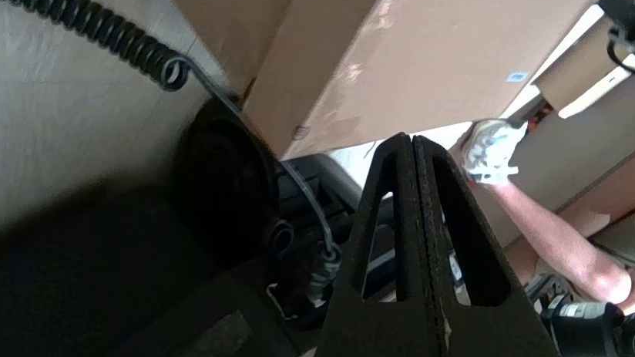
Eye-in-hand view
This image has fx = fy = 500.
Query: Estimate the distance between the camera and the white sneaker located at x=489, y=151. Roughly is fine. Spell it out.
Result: one hundred three centimetres
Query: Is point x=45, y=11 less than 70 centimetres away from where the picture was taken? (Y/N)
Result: Y
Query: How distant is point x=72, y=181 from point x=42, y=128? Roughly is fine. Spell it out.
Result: nine centimetres
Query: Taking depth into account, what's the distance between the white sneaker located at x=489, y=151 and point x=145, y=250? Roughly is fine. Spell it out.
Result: seventy-nine centimetres
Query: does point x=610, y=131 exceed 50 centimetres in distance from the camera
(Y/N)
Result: Y
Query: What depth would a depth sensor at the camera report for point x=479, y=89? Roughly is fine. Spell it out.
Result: thirty-nine centimetres
